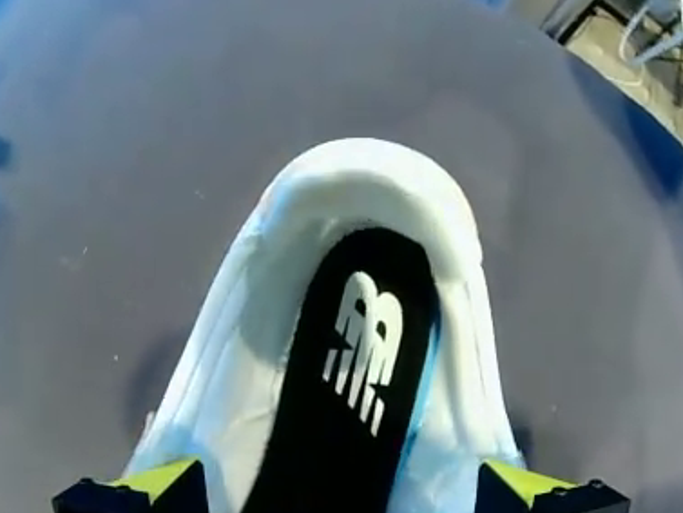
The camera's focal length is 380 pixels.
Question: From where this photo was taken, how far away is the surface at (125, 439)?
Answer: Its depth is about 167 millimetres.

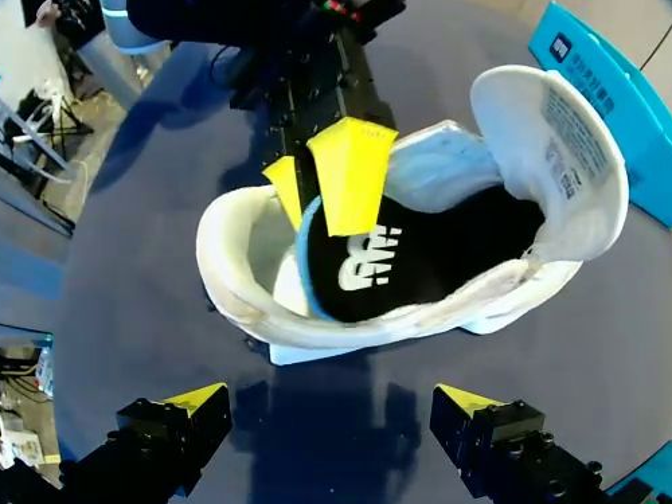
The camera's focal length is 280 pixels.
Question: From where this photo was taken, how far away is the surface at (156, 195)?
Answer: Its depth is about 228 millimetres.

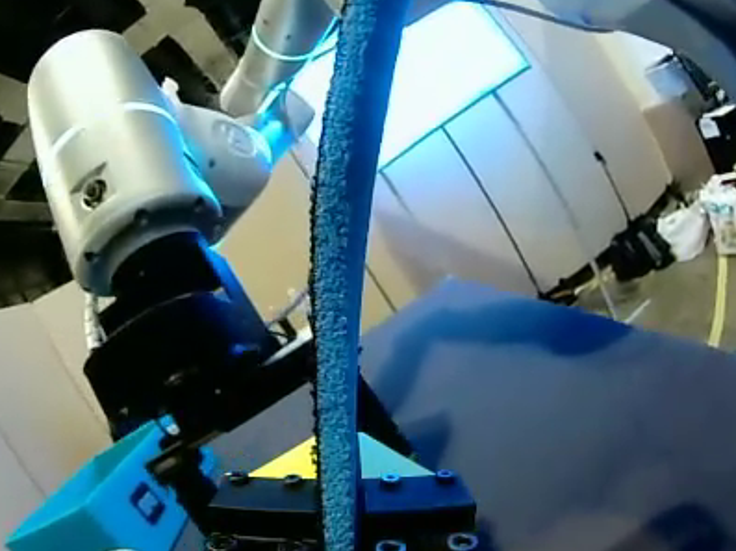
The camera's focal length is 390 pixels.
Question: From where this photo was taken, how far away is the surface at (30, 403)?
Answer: Its depth is about 1524 millimetres.

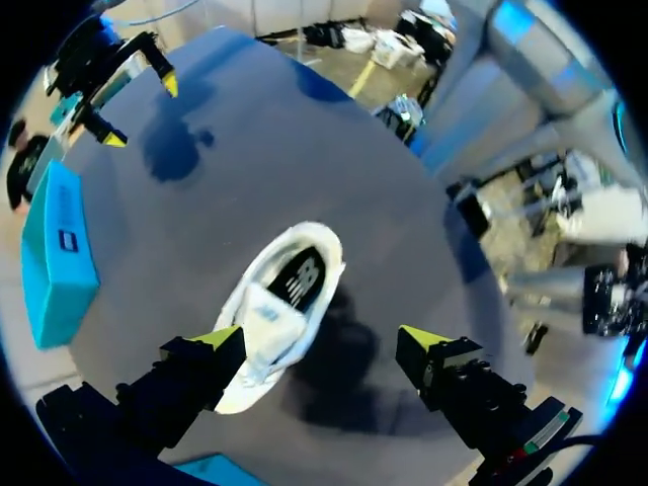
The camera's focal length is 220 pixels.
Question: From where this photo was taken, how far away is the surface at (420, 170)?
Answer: Its depth is about 342 millimetres.

